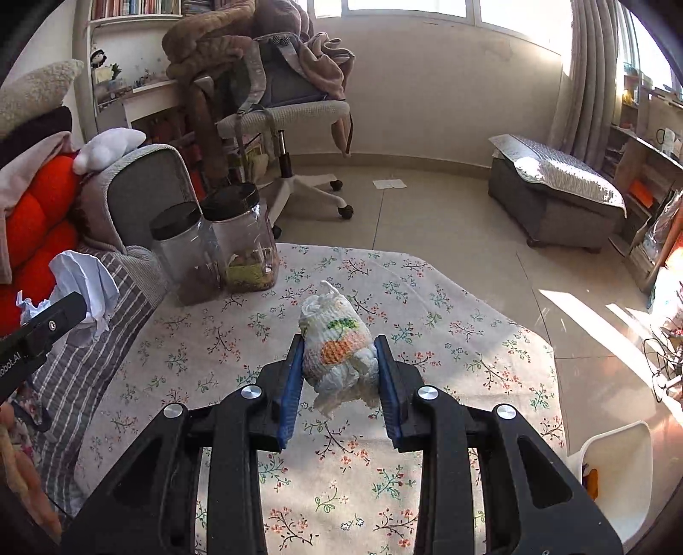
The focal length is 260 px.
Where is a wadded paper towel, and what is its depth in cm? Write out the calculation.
Location: (337, 354)
Edges: (304, 351), (373, 340)
Size in the image = √((373 − 304)² + (351 − 340)²) = 70 px
True size ≈ 3.0 cm
Distance = focal length × true size / size in the image = 260 × 3.0 / 70 = 11.1 cm
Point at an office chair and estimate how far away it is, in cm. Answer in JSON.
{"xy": [295, 115], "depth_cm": 72.8}
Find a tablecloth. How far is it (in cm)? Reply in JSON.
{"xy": [448, 333], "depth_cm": 35.0}
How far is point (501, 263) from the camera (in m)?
0.844
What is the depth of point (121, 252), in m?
0.344
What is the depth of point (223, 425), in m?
0.061
